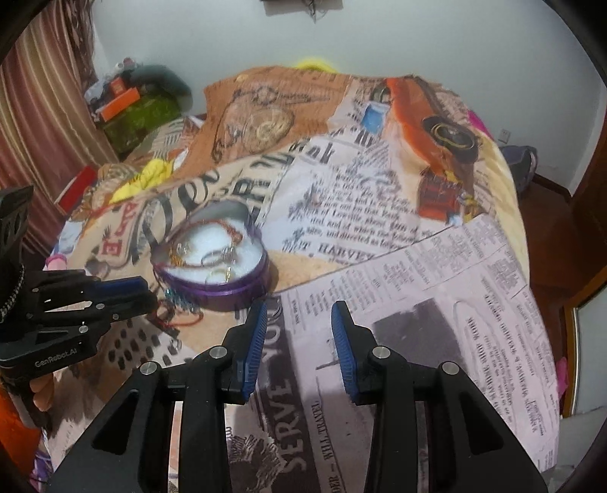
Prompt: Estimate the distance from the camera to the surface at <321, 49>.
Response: 90.2 cm.

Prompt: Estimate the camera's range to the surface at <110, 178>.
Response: 70.9 cm.

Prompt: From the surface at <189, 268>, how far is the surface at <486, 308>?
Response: 23.7 cm.

